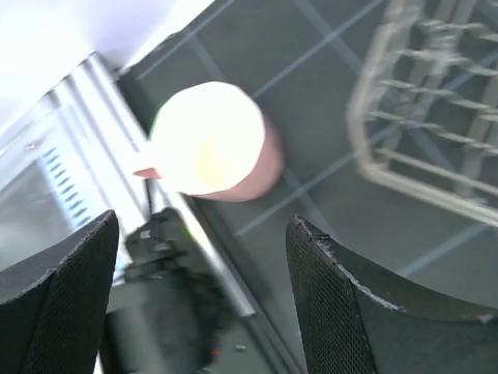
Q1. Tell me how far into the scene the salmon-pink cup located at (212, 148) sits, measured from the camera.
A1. approximately 28.6 centimeters

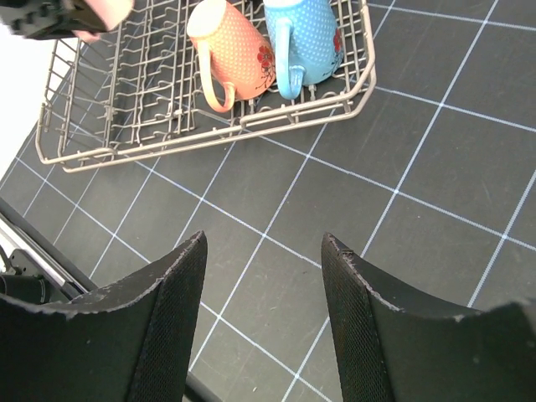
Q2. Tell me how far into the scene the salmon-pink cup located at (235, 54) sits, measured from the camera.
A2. approximately 37.1 centimeters

